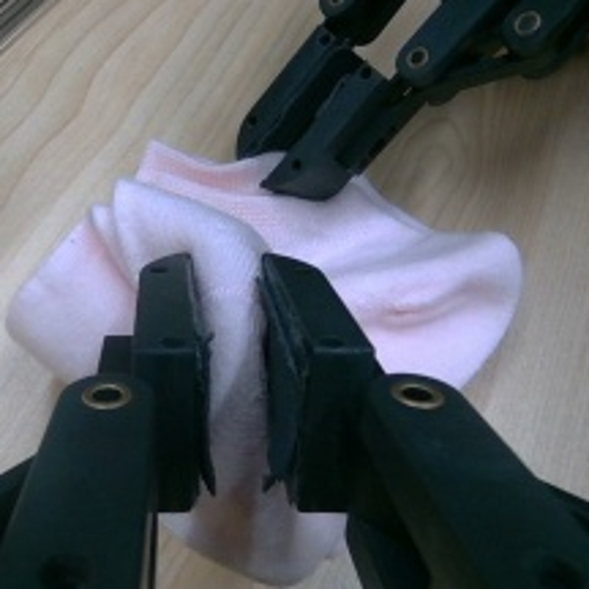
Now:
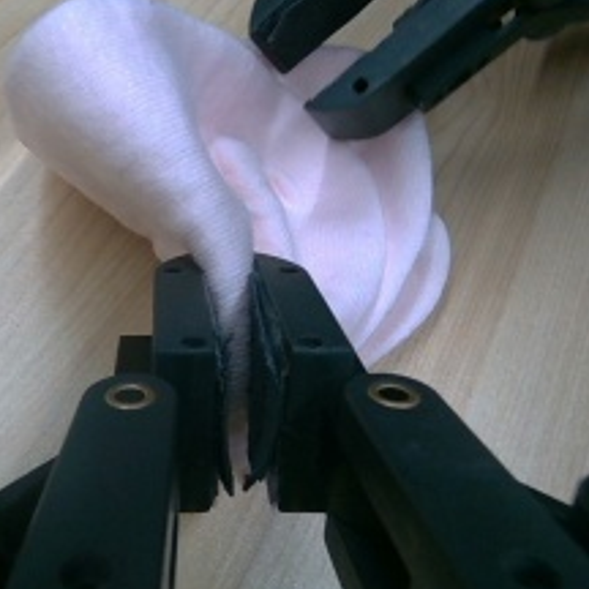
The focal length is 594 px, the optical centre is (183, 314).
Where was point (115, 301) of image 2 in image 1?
hidden
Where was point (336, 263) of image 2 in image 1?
hidden
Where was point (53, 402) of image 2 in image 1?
hidden
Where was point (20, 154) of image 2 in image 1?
[2, 275]
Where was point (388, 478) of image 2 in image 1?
on the gripper
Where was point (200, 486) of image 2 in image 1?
on the gripper
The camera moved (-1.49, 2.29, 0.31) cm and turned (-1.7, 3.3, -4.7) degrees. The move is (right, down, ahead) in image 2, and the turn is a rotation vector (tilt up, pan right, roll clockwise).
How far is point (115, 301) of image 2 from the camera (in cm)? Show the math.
In image 1: hidden, so can't triangulate
Estimated depth ≈ 13.8 cm
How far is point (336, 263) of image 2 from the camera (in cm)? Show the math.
In image 1: hidden, so can't triangulate
Estimated depth ≈ 11.5 cm
